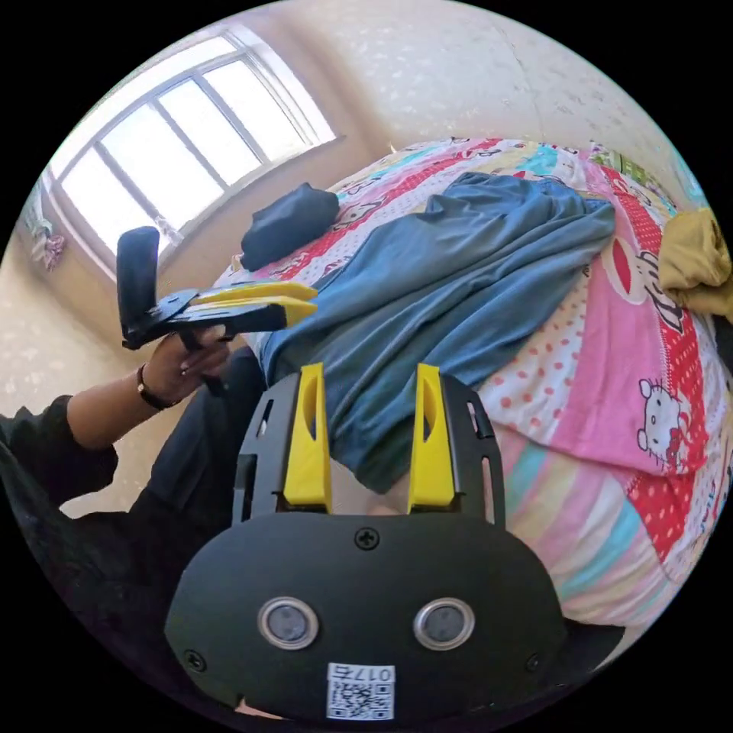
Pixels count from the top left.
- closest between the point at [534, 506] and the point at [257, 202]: point at [534, 506]
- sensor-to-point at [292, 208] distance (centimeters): 47.4
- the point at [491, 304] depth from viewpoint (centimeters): 18.0
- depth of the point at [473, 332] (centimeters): 17.8
